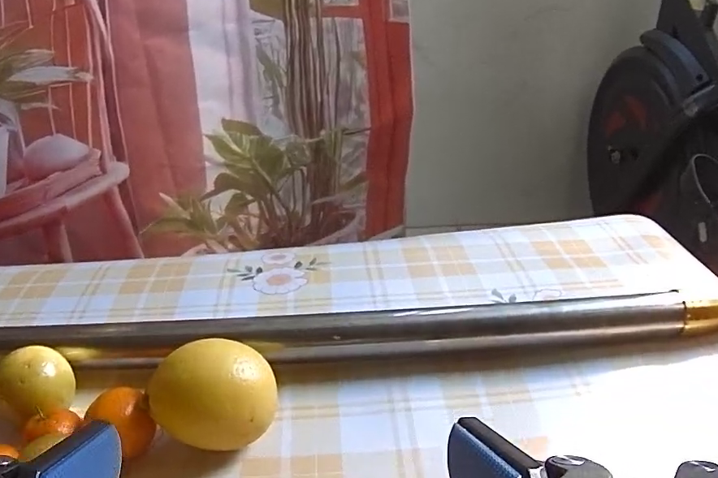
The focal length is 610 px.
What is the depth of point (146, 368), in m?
0.35
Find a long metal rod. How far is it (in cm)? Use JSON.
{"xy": [657, 316], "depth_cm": 31.9}
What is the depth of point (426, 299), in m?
0.40
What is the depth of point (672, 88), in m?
0.86
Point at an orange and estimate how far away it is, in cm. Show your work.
Location: (138, 432)
Edges: (98, 396), (152, 441)
Size in pixels = √((152 − 98)² + (441 − 396)²) = 70 px
Physical size ≈ 3.4 cm
Distance from the camera = focal length × physical size ÷ size in pixels = 610 × 3.4 ÷ 70 = 29.6 cm
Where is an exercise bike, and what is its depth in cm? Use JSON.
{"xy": [670, 135], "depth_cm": 86.5}
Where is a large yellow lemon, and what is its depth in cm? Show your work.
Location: (210, 392)
Edges: (147, 394), (277, 394)
Size in pixels = 277 − 147 = 130 px
Physical size ≈ 6.1 cm
Distance from the camera = focal length × physical size ÷ size in pixels = 610 × 6.1 ÷ 130 = 28.6 cm
